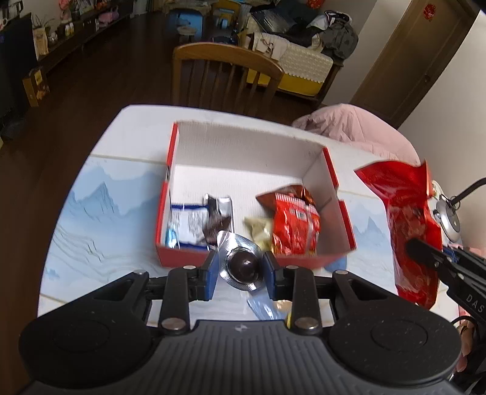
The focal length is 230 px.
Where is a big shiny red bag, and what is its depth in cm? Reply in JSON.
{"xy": [404, 187], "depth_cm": 17.7}
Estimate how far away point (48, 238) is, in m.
0.91
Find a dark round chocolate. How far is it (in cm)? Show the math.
Location: (243, 265)
Endpoints: (230, 258), (258, 276)
Span in pixels = sqrt((258 - 230)^2 + (276 - 258)^2) = 33 px
Physical span ≈ 2.2 cm
Distance from the camera = focal length * physical span / span in pixels = 230 * 2.2 / 33 = 15.3 cm
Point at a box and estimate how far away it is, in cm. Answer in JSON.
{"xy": [242, 163], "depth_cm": 45.0}
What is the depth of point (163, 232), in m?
0.29
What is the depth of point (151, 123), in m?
0.48
